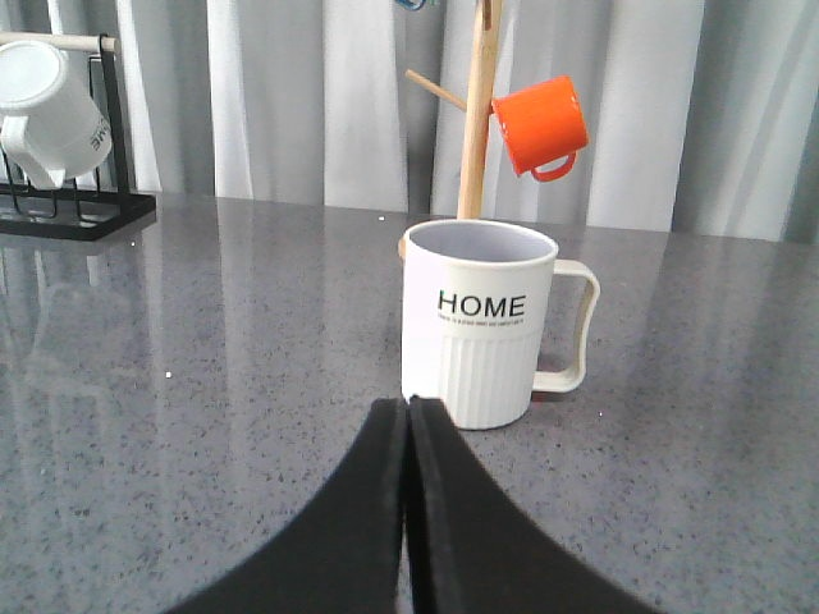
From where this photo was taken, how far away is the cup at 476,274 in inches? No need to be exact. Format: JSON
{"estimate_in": 12}

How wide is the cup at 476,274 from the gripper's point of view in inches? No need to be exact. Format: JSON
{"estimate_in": 4}

